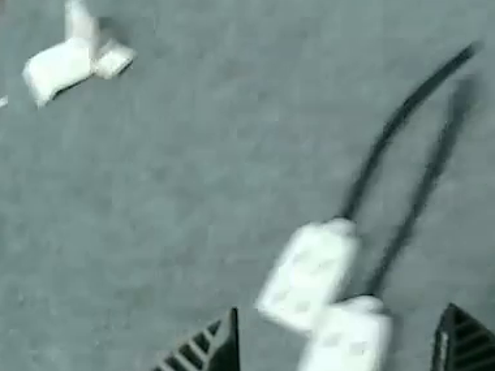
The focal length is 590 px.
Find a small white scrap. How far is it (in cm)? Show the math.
Location: (70, 59)
Endpoints: (31, 96), (99, 30)
Span in pixels = √((99 − 31)² + (96 − 30)²) = 95 px
True span ≈ 6.1 cm
Depth = focal length × true span ÷ span in pixels = 590 × 6.1 ÷ 95 = 37.9 cm
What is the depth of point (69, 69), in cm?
36.6
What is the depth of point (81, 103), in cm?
36.5
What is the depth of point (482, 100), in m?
0.300
